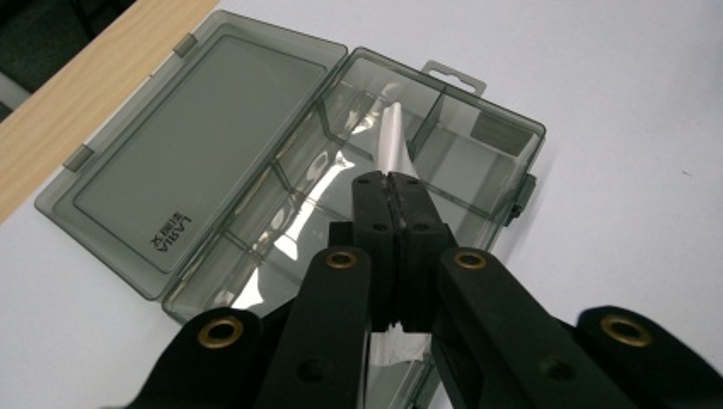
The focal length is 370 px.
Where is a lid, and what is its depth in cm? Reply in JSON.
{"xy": [138, 196], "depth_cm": 24.6}
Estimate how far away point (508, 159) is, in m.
0.250
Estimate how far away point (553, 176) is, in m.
0.245
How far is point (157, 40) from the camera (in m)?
0.331
